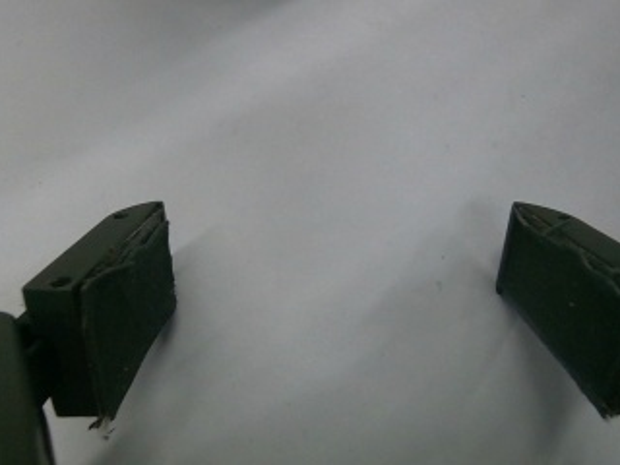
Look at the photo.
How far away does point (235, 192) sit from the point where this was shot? About 11.4 centimeters.
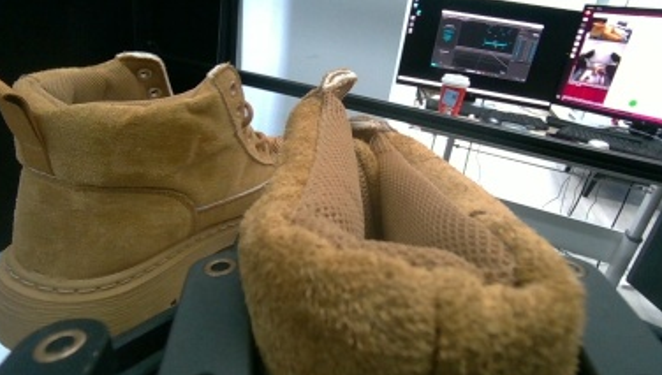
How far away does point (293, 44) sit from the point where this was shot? About 161.0 centimeters.
